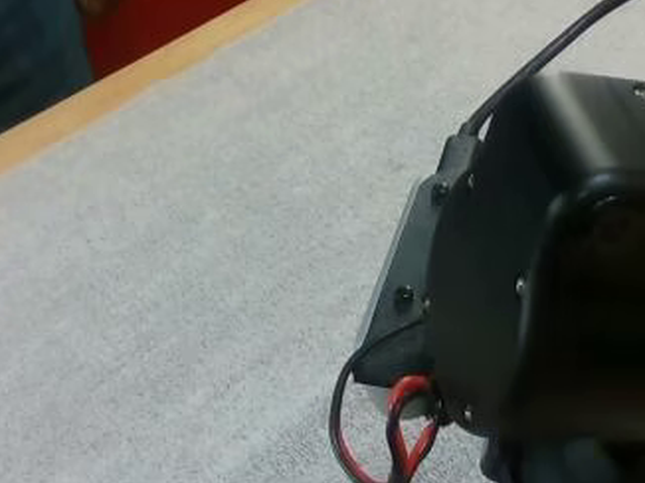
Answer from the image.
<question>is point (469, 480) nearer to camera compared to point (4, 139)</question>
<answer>Yes</answer>
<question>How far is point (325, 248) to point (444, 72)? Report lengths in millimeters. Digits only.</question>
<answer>154</answer>
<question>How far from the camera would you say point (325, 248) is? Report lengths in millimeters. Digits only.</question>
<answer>628</answer>
